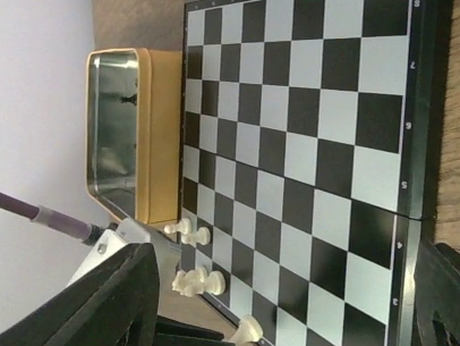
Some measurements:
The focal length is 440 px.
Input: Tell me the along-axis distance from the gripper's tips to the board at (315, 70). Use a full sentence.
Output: Along where the gripper points, the separation between its tips and the board at (315, 70) is 201 mm.
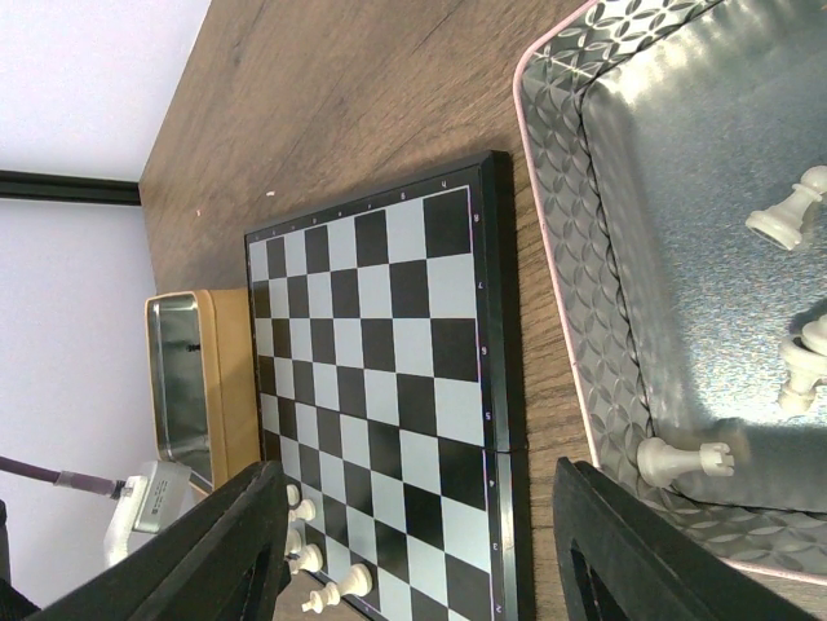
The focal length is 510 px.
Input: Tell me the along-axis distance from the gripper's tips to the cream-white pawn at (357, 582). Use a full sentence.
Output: Along where the gripper points, the separation between its tips and the cream-white pawn at (357, 582) is 147 mm.
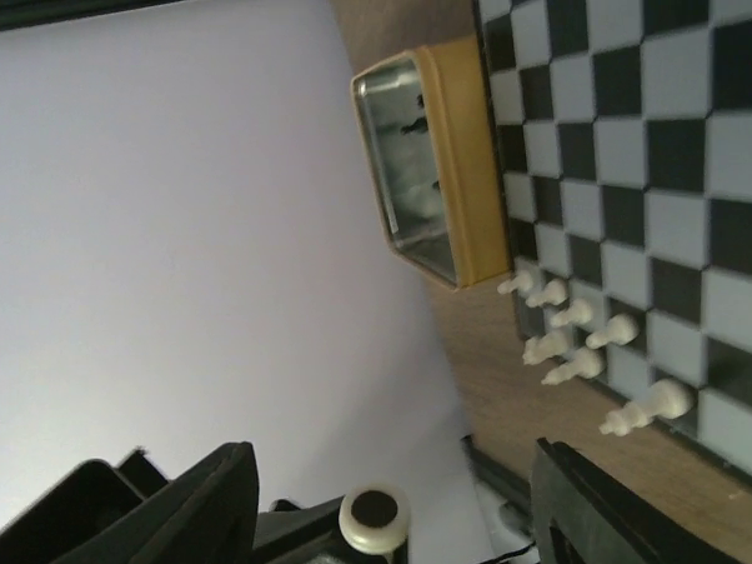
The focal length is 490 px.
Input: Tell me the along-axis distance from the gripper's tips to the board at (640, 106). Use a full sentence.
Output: Along where the gripper points, the separation between its tips and the board at (640, 106) is 162 mm.
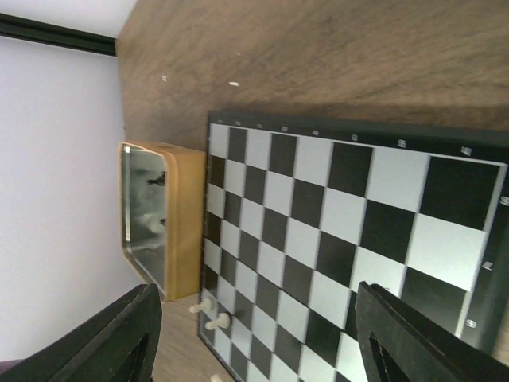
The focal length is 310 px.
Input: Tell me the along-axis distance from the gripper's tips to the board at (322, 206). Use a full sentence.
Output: Along where the gripper points, the separation between its tips and the board at (322, 206) is 124 mm.
